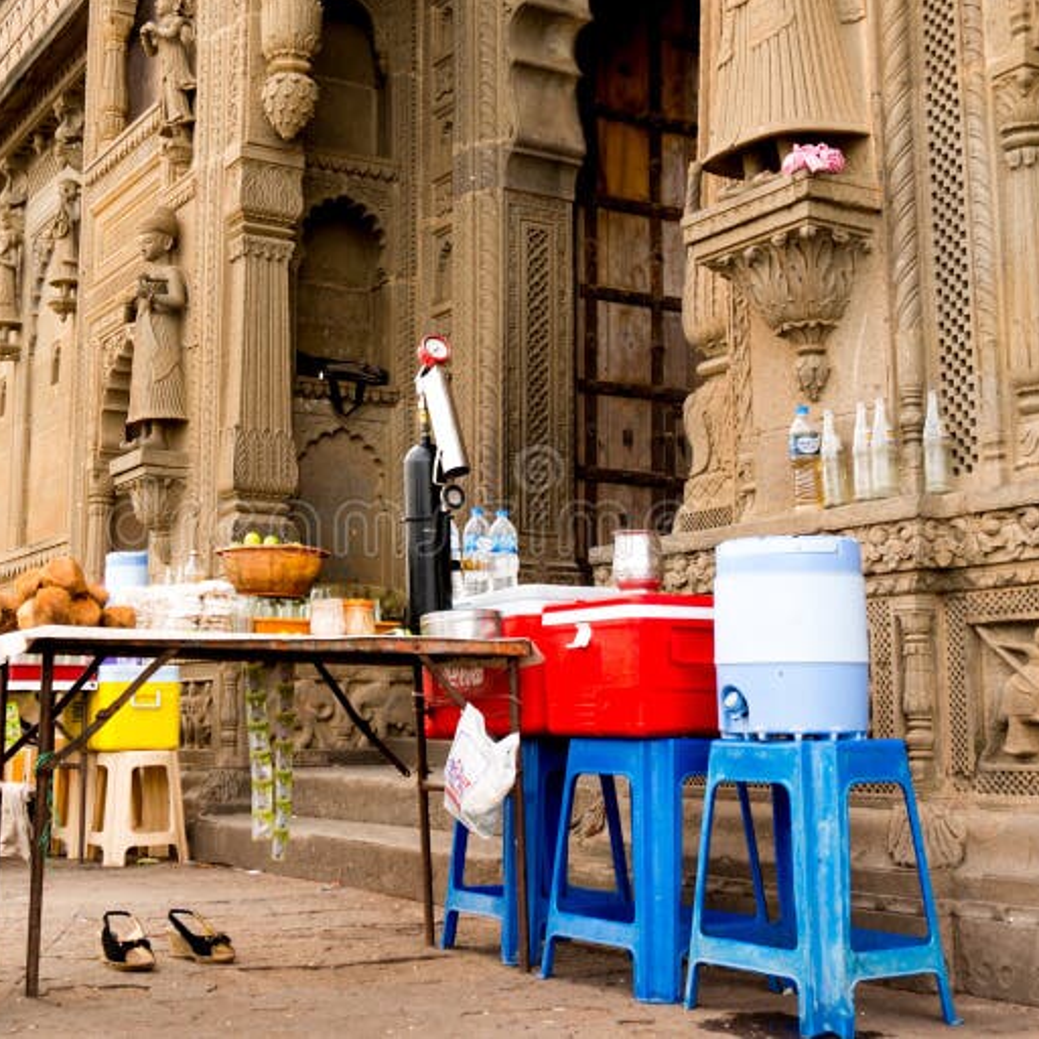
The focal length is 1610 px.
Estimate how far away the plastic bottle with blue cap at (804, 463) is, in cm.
533.2
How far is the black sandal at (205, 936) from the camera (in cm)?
509.0
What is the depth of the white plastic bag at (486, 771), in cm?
466.8
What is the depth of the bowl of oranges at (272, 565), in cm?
530.1
